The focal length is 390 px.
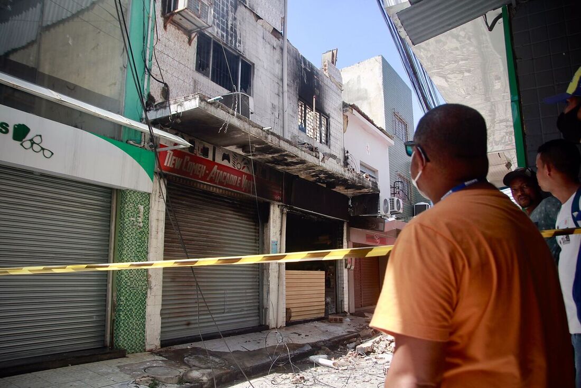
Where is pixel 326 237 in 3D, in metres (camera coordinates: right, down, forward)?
(1.38, 1.67, 15.30)

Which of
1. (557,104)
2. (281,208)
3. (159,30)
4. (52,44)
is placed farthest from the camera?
(281,208)

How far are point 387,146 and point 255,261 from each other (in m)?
18.4

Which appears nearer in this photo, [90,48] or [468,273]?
[468,273]

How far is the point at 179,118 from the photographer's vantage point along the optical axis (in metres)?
8.05

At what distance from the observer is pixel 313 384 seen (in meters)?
5.96

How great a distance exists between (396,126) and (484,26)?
18.2m

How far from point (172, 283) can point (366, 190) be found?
8415 millimetres

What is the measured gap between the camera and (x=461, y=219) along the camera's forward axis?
43.9 inches

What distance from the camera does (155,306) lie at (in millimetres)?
7684

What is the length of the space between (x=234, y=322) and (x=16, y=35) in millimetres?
7627

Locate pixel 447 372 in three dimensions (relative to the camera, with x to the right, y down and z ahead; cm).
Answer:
(44, 50, 110)

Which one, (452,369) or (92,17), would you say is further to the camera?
(92,17)

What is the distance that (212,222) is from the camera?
9.77m

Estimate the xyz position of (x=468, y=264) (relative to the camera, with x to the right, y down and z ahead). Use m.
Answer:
(0.48, 0.19, 1.06)

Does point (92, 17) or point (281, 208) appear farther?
point (281, 208)

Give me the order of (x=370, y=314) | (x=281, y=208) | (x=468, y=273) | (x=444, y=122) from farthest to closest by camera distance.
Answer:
1. (x=370, y=314)
2. (x=281, y=208)
3. (x=444, y=122)
4. (x=468, y=273)

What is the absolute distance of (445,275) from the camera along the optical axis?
106 centimetres

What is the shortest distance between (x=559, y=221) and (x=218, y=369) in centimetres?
572

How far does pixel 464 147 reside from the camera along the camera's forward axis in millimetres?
1280

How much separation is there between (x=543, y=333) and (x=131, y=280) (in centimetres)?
728

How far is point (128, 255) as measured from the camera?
7.30 meters

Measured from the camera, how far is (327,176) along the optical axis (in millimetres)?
12594
